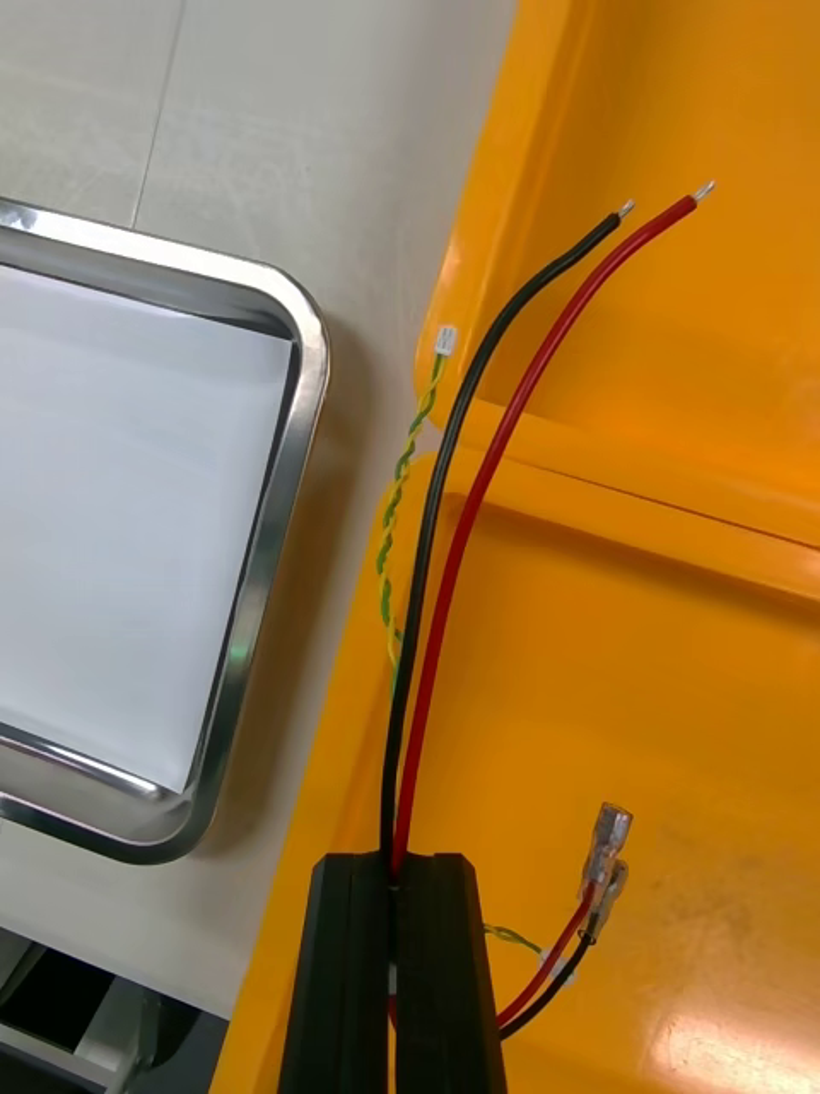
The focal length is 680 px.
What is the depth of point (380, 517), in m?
0.223
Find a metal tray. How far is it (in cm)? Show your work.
Location: (265, 563)
Endpoints: (164, 240), (164, 862)
Apparent size = 862 − 240 = 622 px
Actual size ≈ 25.7 cm
Distance from the camera = focal length × actual size ÷ apparent size = 680 × 25.7 ÷ 622 = 28.1 cm
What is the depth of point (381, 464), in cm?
29.0
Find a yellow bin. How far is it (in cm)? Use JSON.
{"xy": [685, 686], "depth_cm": 27.8}
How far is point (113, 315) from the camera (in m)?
0.297
